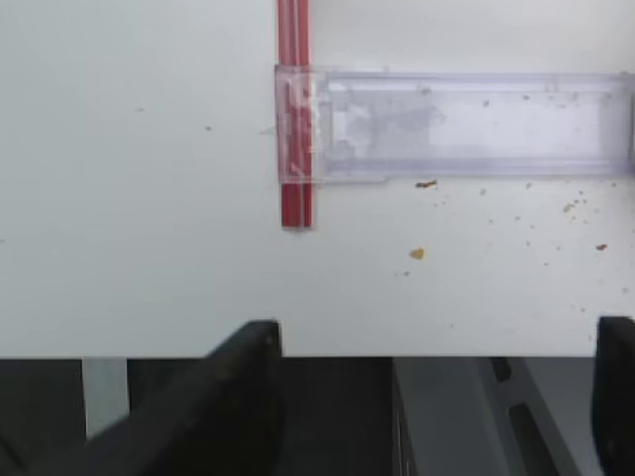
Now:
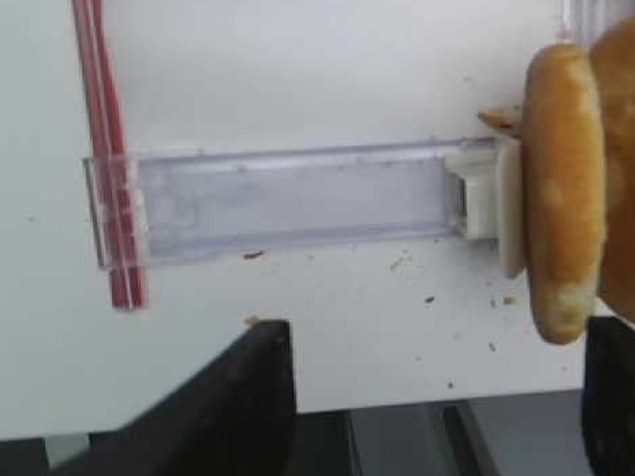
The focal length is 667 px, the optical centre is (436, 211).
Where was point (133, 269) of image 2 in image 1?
[307, 187]
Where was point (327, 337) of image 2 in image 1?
[491, 278]
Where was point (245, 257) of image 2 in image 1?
[417, 185]
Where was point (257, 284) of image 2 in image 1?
[426, 215]
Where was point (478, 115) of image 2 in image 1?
out of view
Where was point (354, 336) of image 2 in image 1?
[519, 279]
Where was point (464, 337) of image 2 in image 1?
[633, 290]
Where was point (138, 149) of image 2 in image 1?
[324, 62]
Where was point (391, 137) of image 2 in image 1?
[581, 68]
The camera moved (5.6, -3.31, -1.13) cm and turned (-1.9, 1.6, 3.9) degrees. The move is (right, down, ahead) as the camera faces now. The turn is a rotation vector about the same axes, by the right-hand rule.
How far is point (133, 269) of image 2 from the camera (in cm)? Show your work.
Match in image 1: (307, 187)
Lens distortion: small
With the camera's turn undone = (307, 187) rotated by (1.9, -1.6, -3.9) degrees = (285, 174)
Parallax in x = 285 - 133 = 152 px
Pixels from centre = 285 - 436 = -151 px
Depth = (focal length × move right - pixels from centre × move ahead) / parallax = (667 × 5.6 - (-151) × (-1.13)) / 152 = (3735.2 - 170.63) / 152 = 3564.57 / 152 = 23.5 cm
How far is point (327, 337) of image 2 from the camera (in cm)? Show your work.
Match in image 1: (491, 278)
Lens distortion: small
With the camera's turn undone = (491, 278) rotated by (1.9, -1.6, -3.9) degrees = (476, 252)
Parallax in x = 476 - 327 = 149 px
Pixels from centre = 476 - 436 = 40 px
Depth = (focal length × move right - pixels from centre × move ahead) / parallax = (667 × 5.6 - 40 × (-1.13)) / 149 = (3735.2 - (-45.2)) / 149 = 3780.4 / 149 = 25.4 cm
